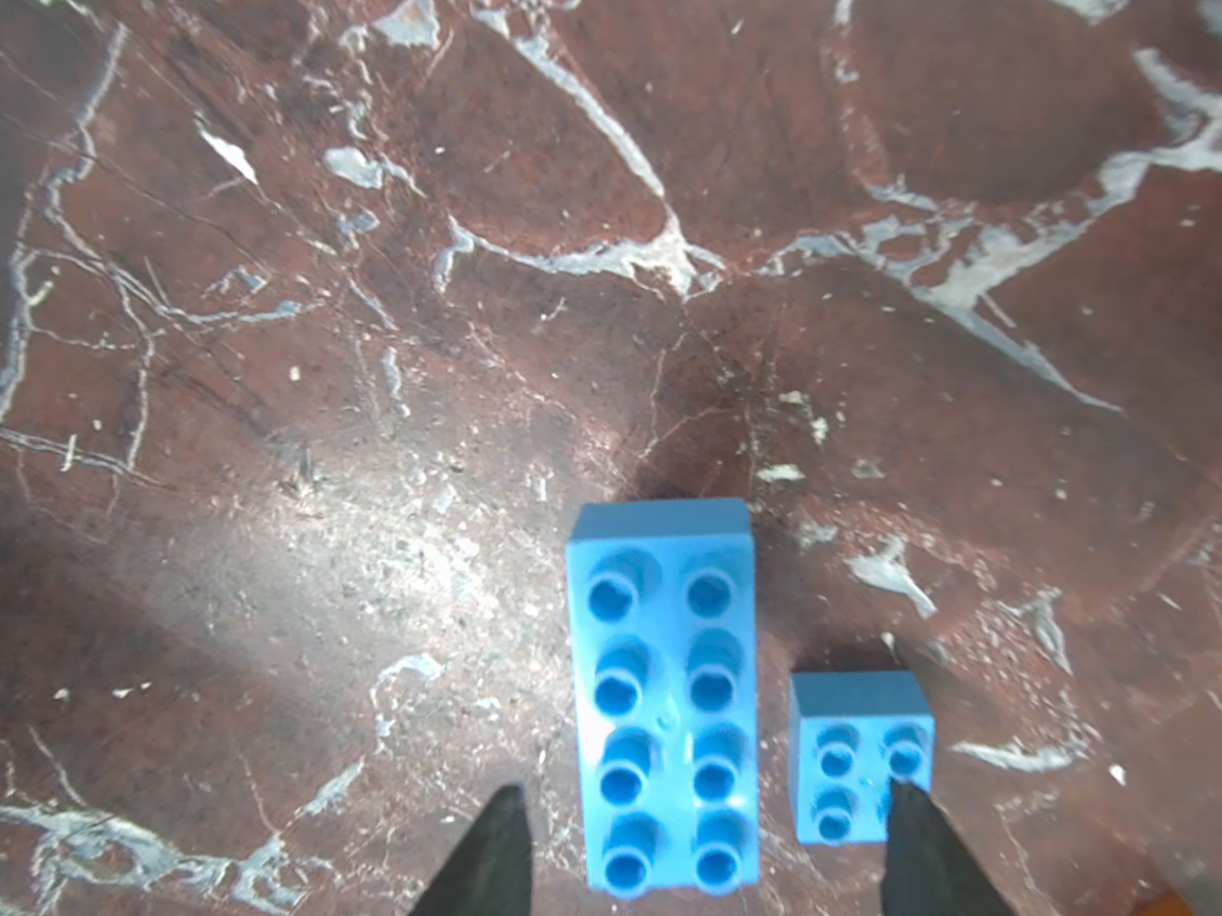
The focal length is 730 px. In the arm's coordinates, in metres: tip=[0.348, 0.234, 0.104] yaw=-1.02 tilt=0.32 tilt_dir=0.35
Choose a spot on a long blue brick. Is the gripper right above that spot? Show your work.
Long blue brick: pixel (665, 701)
Going straight down, the gripper lands at: (699, 699)
Gap right in the image ≈ -0.006 m
Gap up in the image ≈ -0.002 m
Image right, in the arm's axes = (cos(yaw), sin(yaw)) = (cos(-1.02), sin(-1.02)) = (0.523, -0.852)
Image up, in the arm's axes = (-sin(yaw), cos(yaw)) = (0.852, 0.523)
Move = gap right × image right + gap up × image up = -0.006 × (0.523, -0.852) + (-0.002) × (0.852, 0.523) = (-0.005, 0.004) m
Goal = tip + move = (0.348, 0.234) + (-0.005, 0.004) = (0.343, 0.238) m
Distance to move = √((-0.005)² + 0.004²) = 0.006 m
Lined up (within 0.02 m)? 0.006 < 0.02, so yes
